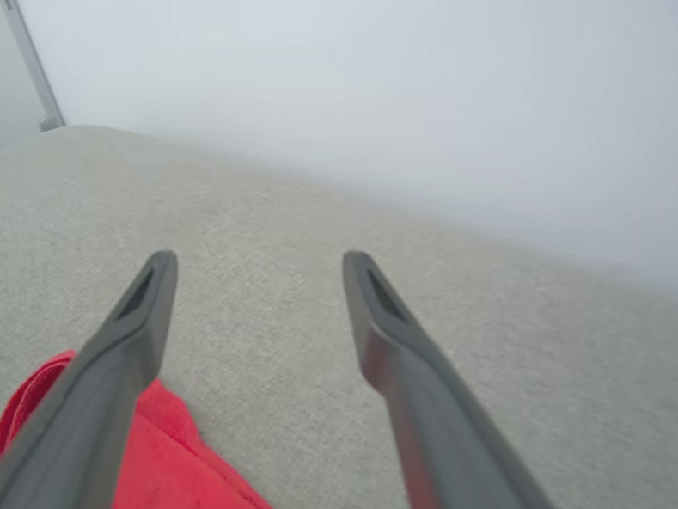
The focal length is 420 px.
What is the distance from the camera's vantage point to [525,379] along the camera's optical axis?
0.908 ft

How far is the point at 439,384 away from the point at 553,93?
451mm

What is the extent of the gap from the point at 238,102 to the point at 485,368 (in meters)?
0.525

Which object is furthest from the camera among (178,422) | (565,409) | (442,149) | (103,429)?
(442,149)

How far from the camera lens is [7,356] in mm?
256

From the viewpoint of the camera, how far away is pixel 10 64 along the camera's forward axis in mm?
796

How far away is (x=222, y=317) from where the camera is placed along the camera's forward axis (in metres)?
0.293

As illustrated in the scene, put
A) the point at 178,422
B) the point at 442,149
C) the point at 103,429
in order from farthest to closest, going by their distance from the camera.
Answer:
the point at 442,149, the point at 178,422, the point at 103,429

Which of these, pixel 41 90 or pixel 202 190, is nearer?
pixel 202 190

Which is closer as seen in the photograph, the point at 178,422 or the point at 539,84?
the point at 178,422

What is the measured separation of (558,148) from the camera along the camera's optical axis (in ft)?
1.543

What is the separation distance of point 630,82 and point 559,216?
147 mm

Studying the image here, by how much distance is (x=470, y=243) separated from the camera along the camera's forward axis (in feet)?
1.283

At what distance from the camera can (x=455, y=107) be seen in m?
0.492

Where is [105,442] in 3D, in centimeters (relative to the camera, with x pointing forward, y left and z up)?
(6.1, 3.7, -3.0)

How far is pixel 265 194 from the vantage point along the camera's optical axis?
17.03 inches

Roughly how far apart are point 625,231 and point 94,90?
933 millimetres

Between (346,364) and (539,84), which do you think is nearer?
(346,364)

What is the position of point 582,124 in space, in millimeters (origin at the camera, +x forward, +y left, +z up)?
(449, -232, 127)

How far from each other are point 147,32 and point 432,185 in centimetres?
52.2

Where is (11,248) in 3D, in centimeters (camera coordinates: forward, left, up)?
(33.9, 30.2, 0.4)

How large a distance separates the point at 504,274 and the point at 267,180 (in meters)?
0.252

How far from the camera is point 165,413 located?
22.5 centimetres
